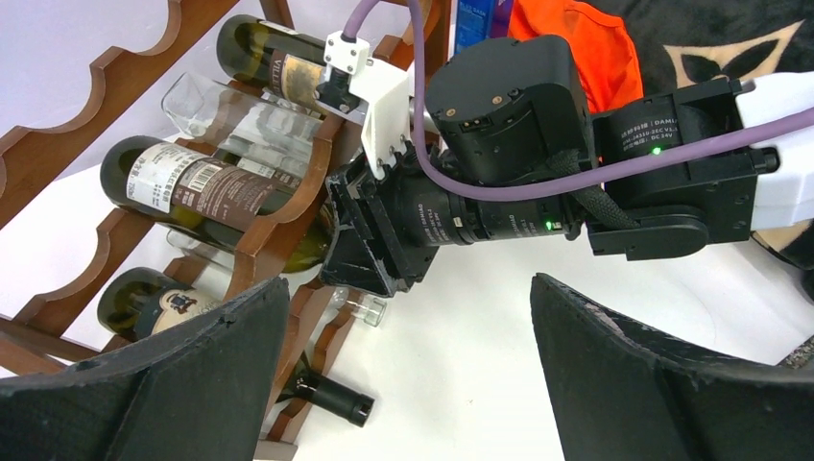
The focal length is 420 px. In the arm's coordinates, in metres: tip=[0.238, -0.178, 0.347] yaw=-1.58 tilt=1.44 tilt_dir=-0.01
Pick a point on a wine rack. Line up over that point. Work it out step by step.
Wine rack: at (126, 71)
Spot straight below the gripper: (418, 417)
Offset right in the picture ≈ -0.236 m
Offset up in the picture ≈ 0.229 m
Picture right, in the arm's axes = (cos(yaw), sin(yaw)) = (cos(-1.58), sin(-1.58)) = (-0.009, -1.000)
Picture up, in the arm's axes = (-sin(yaw), cos(yaw)) = (1.000, -0.009)
Move = offset right · picture right + offset up · picture up = -0.236 · (-0.009, -1.000) + 0.229 · (1.000, -0.009) = (0.231, 0.234) m
New position = tip + move = (0.238, -0.178) + (0.231, 0.234) = (0.469, 0.056) m
Distance to move = √(0.231² + 0.234²) = 0.329 m
Lined up before the move (within 0.02 m)? 0.329 ≥ 0.02, so no
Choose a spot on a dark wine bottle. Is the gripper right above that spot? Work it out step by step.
Dark wine bottle: at (270, 57)
Spot straight below the gripper: (418, 417)
Offset right in the picture ≈ -0.156 m
Offset up in the picture ≈ 0.337 m
Picture right, in the arm's axes = (cos(yaw), sin(yaw)) = (cos(-1.58), sin(-1.58)) = (-0.009, -1.000)
Picture up, in the arm's axes = (-sin(yaw), cos(yaw)) = (1.000, -0.009)
Move = offset right · picture right + offset up · picture up = -0.156 · (-0.009, -1.000) + 0.337 · (1.000, -0.009) = (0.338, 0.153) m
New position = tip + move = (0.238, -0.178) + (0.338, 0.153) = (0.576, -0.025) m
Distance to move = √(0.338² + 0.153²) = 0.371 m
Lined up (within 0.02 m)? 0.371 ≥ 0.02, so no
